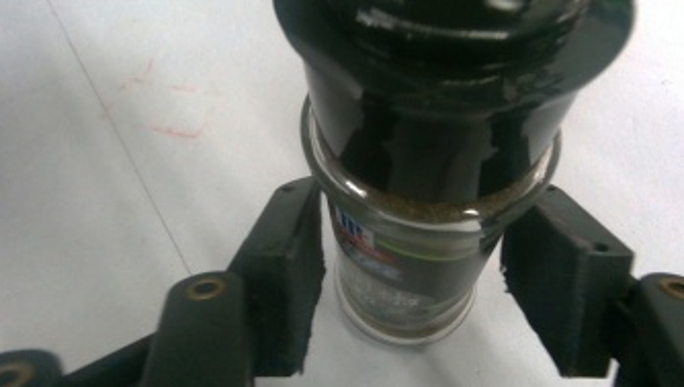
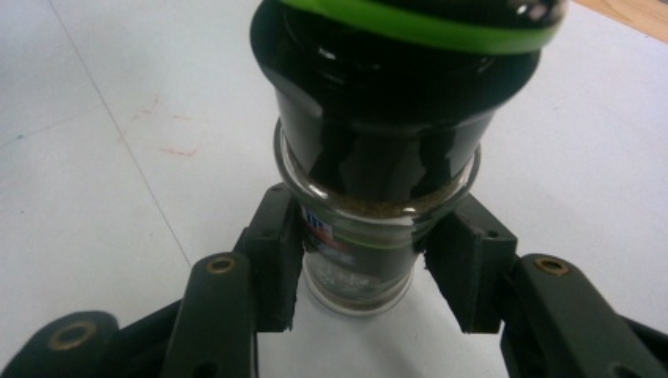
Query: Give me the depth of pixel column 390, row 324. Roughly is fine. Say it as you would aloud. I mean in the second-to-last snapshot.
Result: Four inches
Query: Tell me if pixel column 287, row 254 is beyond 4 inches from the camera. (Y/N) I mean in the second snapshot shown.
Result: N
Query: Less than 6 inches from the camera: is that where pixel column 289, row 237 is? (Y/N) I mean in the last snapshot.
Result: Y
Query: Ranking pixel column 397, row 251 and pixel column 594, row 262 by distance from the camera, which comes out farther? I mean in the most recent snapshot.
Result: Pixel column 594, row 262
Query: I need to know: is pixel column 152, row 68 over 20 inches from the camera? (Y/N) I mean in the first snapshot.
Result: N
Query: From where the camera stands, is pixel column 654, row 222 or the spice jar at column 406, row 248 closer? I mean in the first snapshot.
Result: The spice jar at column 406, row 248
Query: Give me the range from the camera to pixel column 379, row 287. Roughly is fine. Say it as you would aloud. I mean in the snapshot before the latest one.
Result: Three inches
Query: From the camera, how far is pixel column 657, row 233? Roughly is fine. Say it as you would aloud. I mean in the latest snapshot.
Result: Six inches
